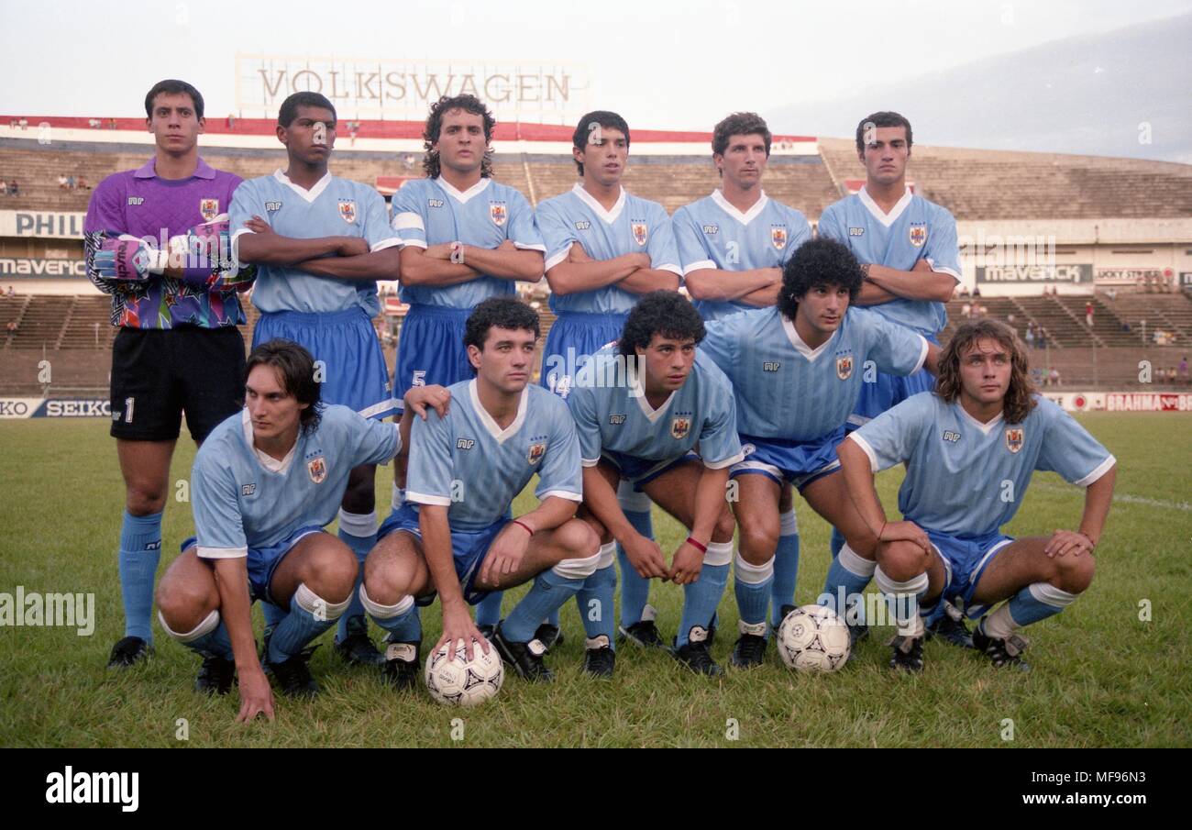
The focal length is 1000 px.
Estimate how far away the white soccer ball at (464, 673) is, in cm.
359.8
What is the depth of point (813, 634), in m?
3.96
